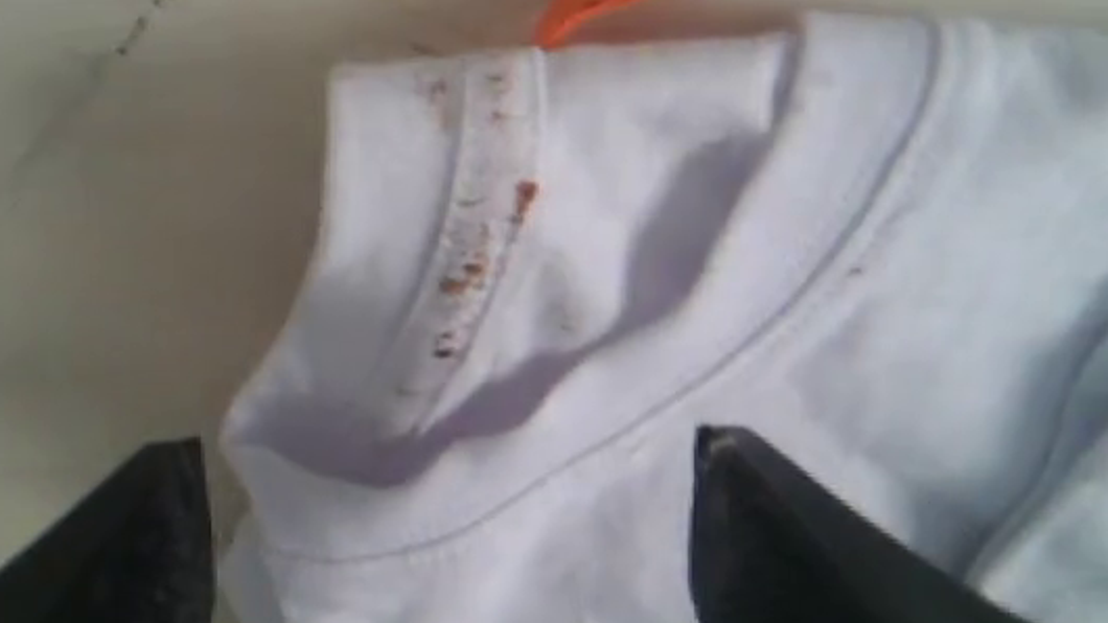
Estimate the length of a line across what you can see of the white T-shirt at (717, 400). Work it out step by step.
Real size ≈ 14.2 cm
Opposite edges: (237, 400), (1083, 400)
Size in the image = 1083 - 237 = 846 px
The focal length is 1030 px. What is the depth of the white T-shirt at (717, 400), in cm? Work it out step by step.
Depth = focal length · real size / size in the image = 1030 · 14.2 / 846 = 17.3 cm
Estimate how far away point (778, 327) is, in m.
0.17
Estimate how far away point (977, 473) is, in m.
0.18
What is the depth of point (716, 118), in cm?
15.6
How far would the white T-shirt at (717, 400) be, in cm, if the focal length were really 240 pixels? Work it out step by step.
Depth = focal length · real size / size in the image = 240 · 14.2 / 846 = 4.0 cm
